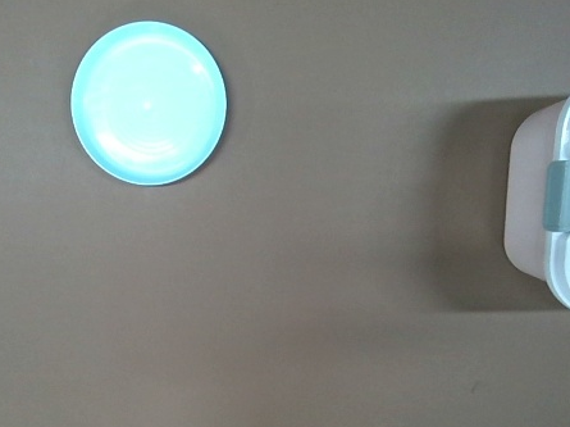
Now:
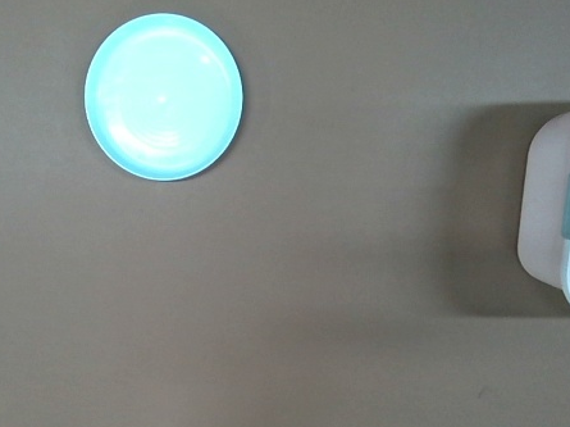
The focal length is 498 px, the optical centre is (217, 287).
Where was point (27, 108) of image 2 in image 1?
[16, 118]
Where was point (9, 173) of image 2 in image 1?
[0, 183]
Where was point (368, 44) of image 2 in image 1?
[349, 45]
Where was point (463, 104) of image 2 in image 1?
[444, 101]
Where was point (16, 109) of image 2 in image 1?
[4, 119]
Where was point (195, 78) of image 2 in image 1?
[179, 84]
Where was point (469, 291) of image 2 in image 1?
[458, 287]
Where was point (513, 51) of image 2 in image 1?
[491, 49]
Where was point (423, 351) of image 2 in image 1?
[414, 348]
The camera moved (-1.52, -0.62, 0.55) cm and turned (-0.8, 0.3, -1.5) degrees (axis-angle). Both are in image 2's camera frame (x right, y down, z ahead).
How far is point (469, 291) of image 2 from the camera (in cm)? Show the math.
Same point in image 1: (458, 287)
Lens distortion: small
With the camera's turn undone = (458, 287) rotated by (0.8, -0.3, 1.5) degrees = (455, 286)
Disparity in x = 455 - 469 = -14 px
Pixels from centre = 455 - 217 = 238 px
Depth = (focal length × move right - pixels from centre × move ahead) / disparity = (498 × (-1.52) - 238 × 0.55) / (-14) = (-756.96 - 130.9) / (-14) = -887.86 / (-14) = 63.4 cm
